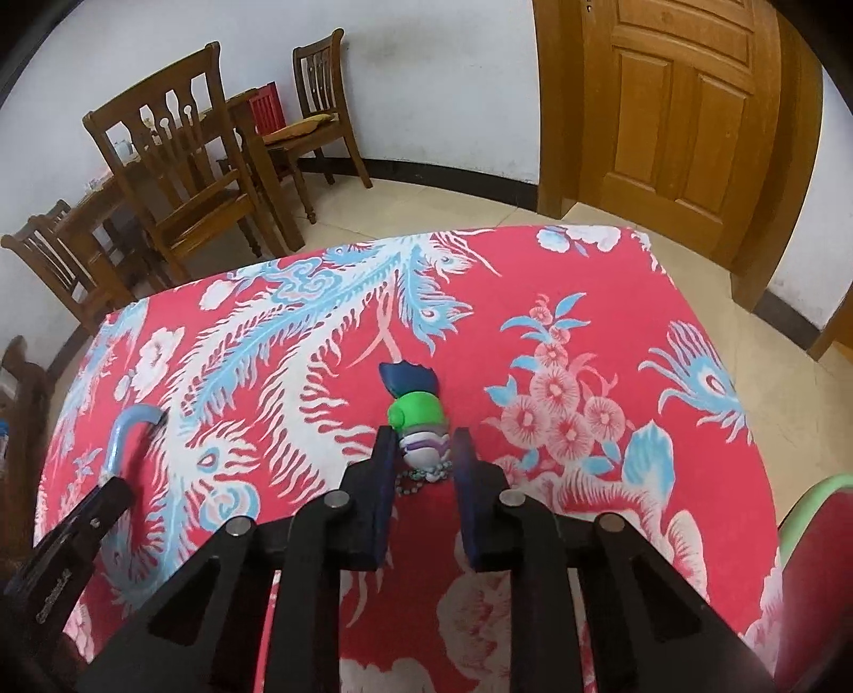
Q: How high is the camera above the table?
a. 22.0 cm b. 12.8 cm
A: b. 12.8 cm
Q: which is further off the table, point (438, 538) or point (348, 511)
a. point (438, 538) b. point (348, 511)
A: b. point (348, 511)
